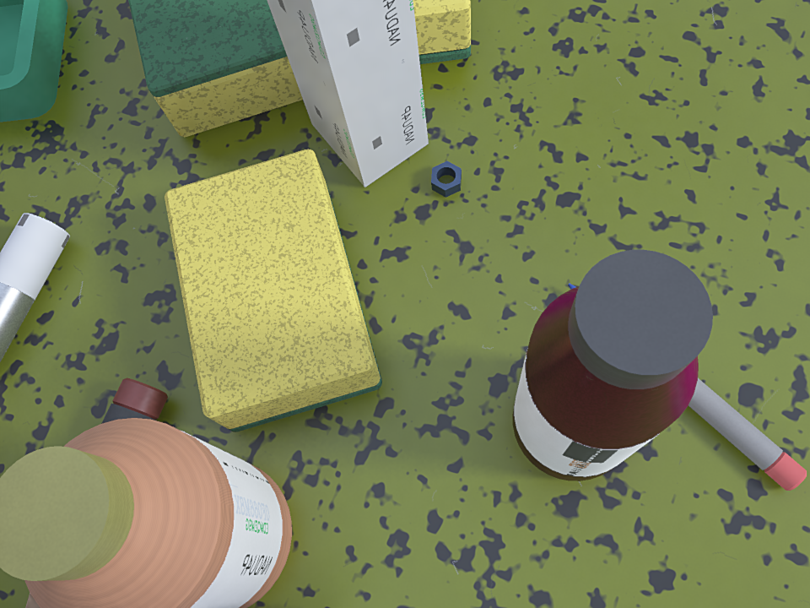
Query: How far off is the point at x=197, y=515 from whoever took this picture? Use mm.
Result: Roughly 191 mm.
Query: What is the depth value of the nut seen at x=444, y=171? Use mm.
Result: Roughly 318 mm.
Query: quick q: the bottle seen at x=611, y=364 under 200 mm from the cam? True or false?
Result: True.
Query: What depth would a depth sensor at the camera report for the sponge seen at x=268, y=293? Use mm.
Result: Roughly 273 mm.
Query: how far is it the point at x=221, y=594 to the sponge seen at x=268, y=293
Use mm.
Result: Roughly 109 mm.
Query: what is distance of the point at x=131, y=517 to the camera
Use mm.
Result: Roughly 174 mm.
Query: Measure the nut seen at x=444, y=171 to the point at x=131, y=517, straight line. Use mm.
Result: Roughly 201 mm.
